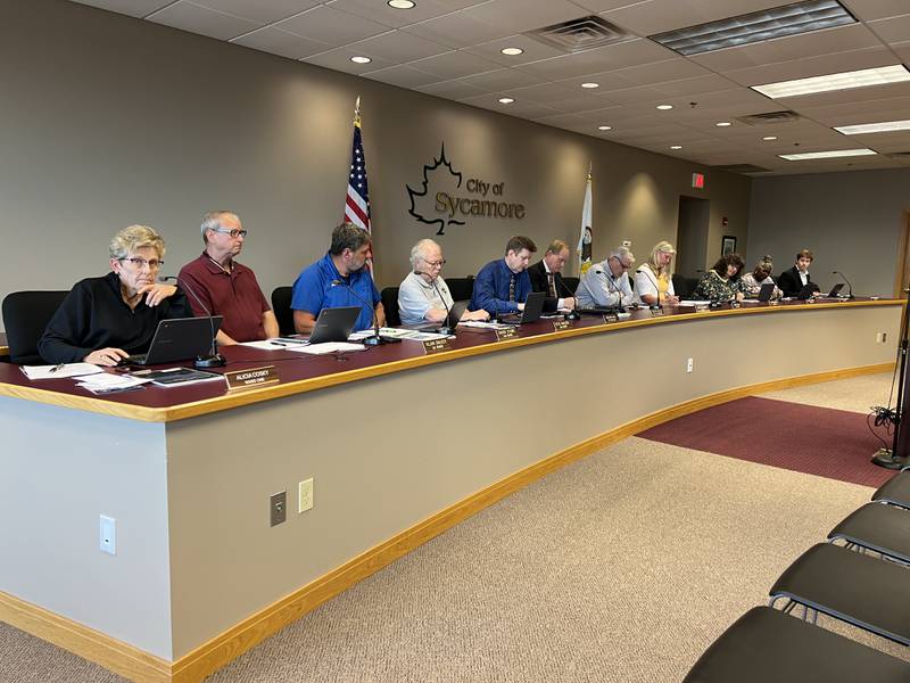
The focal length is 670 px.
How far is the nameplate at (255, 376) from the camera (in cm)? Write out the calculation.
Edge pixels: (226, 382), (277, 374)
Real span across the view ≈ 15.9 cm
Span in pixels = √((277 - 226)² + (382 - 374)²) = 52 px
Distance from the camera = focal length · real span / span in pixels = 670 · 15.9 / 52 = 204.9 cm
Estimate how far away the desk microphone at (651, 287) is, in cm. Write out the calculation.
Edge pixels: (650, 264), (650, 306)
Real span across the view ≈ 38.1 cm
Span in pixels = 306 - 264 = 42 px
Distance from the camera = focal length · real span / span in pixels = 670 · 38.1 / 42 = 607.8 cm
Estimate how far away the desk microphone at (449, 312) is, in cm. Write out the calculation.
Edge pixels: (438, 273), (449, 334)
Real span across the view ≈ 32.1 cm
Span in pixels = √((449 - 438)² + (334 - 273)²) = 62 px
Distance from the camera = focal length · real span / span in pixels = 670 · 32.1 / 62 = 346.9 cm
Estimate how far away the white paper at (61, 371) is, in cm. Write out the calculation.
Edge pixels: (22, 373), (102, 369)
Real span across the view ≈ 26.0 cm
Span in pixels = √((102 - 22)² + (373 - 369)²) = 80 px
Distance from the camera = focal length · real span / span in pixels = 670 · 26.0 / 80 = 217.8 cm
